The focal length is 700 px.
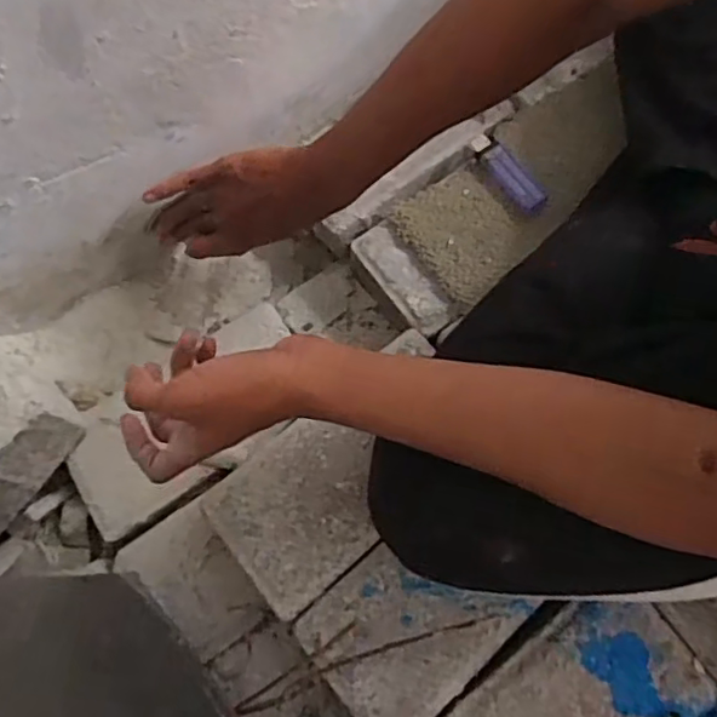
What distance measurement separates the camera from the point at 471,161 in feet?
1.915

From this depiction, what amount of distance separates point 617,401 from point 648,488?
0.159 ft

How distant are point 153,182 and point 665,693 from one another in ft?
1.707

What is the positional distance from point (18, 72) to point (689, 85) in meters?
0.454

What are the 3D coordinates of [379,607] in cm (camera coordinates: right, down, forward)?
(1.6, 16.5, 50.0)

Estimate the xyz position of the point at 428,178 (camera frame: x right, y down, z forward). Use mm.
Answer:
(62, -159, 595)

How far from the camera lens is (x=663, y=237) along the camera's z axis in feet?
1.543

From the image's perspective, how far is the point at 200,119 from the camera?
52.7 centimetres

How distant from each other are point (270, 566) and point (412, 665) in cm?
11.5

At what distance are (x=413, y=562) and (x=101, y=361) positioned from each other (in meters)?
0.350

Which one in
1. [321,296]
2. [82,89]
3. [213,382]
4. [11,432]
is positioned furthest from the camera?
[321,296]

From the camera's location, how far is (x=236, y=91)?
20.62 inches

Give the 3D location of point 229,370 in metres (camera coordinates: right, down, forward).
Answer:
(-0.069, 0.004, 0.386)

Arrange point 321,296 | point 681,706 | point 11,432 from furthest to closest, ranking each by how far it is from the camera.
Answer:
point 321,296 > point 11,432 > point 681,706

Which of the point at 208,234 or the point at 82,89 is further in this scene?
the point at 208,234

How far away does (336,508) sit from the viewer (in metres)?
0.518

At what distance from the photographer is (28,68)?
1.339 feet

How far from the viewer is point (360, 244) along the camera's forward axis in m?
0.585

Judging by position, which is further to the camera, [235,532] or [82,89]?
[235,532]

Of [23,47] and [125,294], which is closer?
[23,47]

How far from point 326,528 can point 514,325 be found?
0.196 metres

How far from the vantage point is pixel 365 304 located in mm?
622

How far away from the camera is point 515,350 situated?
0.490 metres
